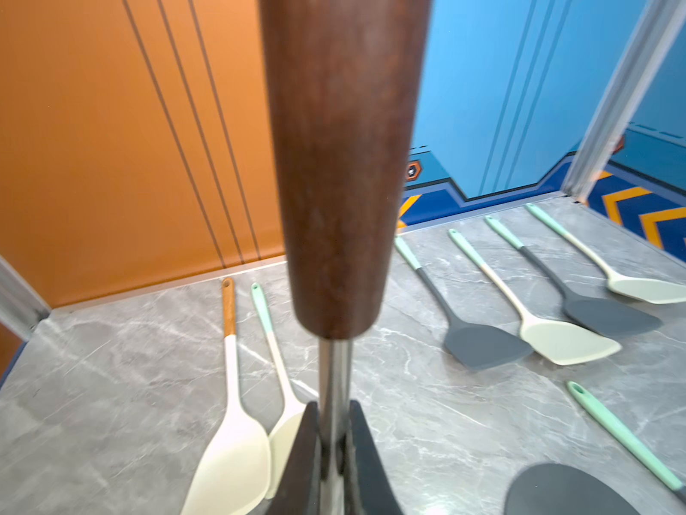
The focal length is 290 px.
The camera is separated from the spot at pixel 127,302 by 50.8 cm.
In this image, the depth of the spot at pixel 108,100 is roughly 37.5 cm.
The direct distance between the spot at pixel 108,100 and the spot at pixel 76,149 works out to 8.6 cm.
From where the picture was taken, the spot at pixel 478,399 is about 37.1 cm away.
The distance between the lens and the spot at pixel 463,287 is 50.6 cm.
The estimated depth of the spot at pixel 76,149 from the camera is 39.6 cm.
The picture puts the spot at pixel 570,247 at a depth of 56.8 cm.
